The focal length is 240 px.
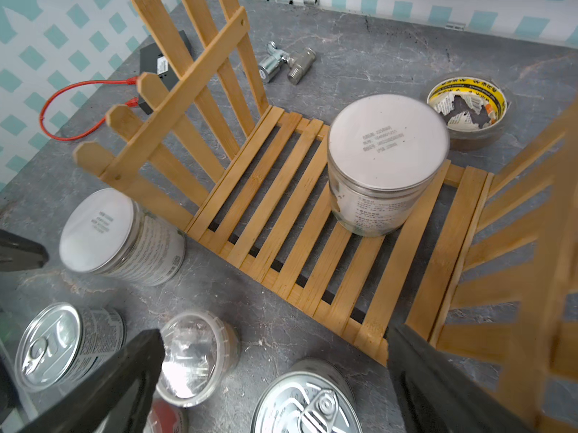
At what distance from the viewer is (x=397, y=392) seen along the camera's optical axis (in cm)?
9.3

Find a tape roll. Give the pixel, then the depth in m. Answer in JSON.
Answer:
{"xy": [467, 104], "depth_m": 0.315}

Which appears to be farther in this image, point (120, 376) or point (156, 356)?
point (156, 356)

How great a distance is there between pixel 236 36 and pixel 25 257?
0.792 feet

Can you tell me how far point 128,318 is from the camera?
0.298m

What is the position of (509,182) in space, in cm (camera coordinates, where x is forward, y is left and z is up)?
(26.6, -22.8, 3.3)

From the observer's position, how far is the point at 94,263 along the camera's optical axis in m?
0.218

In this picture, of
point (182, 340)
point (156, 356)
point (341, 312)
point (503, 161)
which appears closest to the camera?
point (156, 356)

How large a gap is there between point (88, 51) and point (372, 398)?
2.504ft

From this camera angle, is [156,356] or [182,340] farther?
[182,340]

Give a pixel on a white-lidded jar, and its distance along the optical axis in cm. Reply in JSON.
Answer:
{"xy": [383, 149], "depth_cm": 18.8}

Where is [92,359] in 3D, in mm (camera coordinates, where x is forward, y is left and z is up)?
(248, 209, -142)

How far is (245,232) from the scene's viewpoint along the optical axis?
0.292 m

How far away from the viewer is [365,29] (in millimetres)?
413

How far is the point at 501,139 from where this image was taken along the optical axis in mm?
303

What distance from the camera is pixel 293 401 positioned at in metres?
0.172

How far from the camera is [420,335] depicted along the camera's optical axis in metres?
0.229

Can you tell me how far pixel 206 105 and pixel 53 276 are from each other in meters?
0.338

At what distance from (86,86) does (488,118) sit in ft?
2.406
